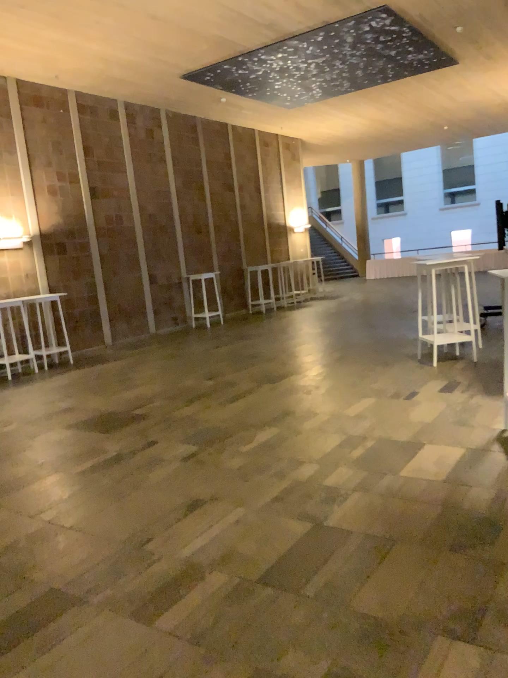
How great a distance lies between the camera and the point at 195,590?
256cm

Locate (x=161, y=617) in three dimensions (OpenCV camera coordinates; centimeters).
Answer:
(-39, 120, 239)

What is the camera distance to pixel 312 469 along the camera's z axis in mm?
3785

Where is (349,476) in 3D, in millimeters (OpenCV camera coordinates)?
(614, 923, 3605)

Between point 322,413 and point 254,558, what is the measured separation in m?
2.28

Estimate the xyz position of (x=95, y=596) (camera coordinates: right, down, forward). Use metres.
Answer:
(-0.72, 1.21, 2.59)

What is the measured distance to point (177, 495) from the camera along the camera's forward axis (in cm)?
358

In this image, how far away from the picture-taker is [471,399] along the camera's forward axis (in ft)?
16.0

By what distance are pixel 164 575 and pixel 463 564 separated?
139cm

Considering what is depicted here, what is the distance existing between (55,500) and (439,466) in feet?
8.19

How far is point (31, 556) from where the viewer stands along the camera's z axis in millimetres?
3010

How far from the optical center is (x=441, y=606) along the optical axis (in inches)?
89.6

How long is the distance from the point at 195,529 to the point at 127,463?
51.1 inches

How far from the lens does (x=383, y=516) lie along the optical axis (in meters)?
3.06

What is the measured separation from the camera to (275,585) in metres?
2.53

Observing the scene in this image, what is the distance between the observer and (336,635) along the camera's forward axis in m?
2.17
